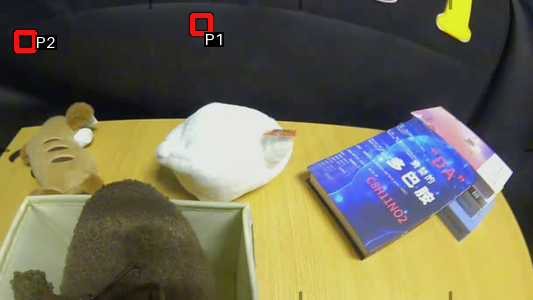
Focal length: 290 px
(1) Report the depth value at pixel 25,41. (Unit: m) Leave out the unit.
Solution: 0.395
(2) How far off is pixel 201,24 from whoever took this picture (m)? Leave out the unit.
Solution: 0.485
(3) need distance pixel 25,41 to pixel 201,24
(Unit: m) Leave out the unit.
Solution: 0.367
